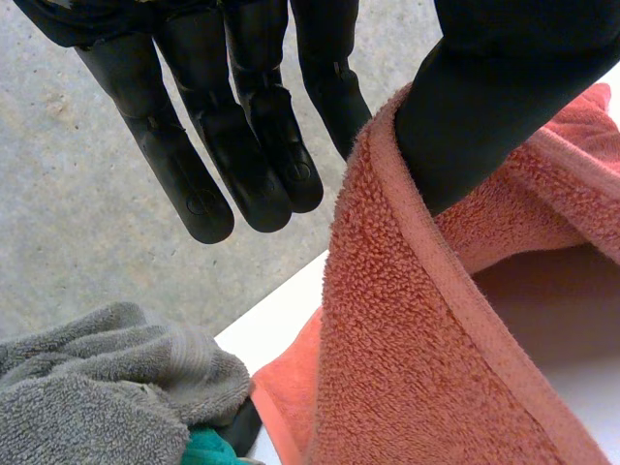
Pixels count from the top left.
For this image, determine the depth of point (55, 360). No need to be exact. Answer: ~30 centimetres
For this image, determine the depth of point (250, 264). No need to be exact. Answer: ~64 centimetres
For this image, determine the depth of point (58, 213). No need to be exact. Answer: ~54 centimetres
